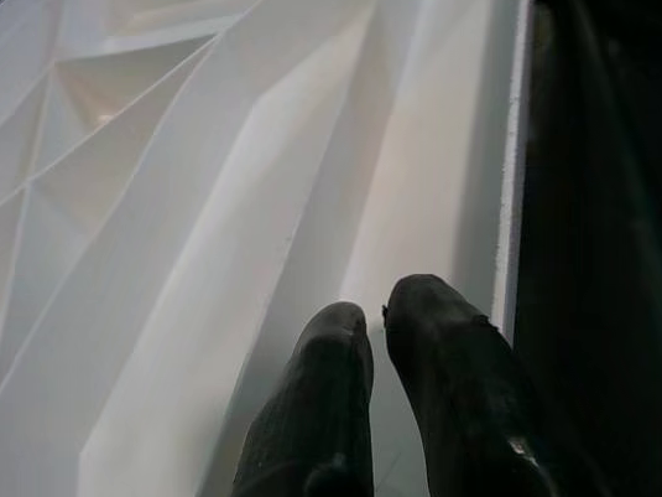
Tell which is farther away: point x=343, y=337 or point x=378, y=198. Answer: point x=378, y=198
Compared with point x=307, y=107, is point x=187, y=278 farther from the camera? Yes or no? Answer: No.
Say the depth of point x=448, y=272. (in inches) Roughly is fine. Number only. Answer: 6
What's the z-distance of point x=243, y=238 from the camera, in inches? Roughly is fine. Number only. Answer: 7
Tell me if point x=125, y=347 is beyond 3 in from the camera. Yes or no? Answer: Yes.
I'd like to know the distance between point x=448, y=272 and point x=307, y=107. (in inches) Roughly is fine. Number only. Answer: 4
